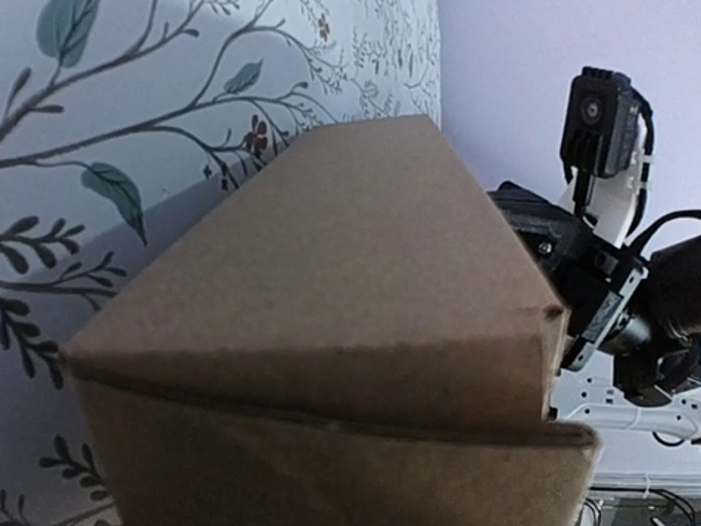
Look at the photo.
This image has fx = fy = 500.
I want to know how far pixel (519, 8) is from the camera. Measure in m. Roughly 0.627m.
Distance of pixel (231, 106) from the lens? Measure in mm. Roughly 152mm.
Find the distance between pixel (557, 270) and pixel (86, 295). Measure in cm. Roughly 22.2cm.
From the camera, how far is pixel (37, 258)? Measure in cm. Roughly 8.6cm.
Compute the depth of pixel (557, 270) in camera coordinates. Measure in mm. Roughly 247mm.
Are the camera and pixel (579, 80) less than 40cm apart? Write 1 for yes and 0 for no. 1
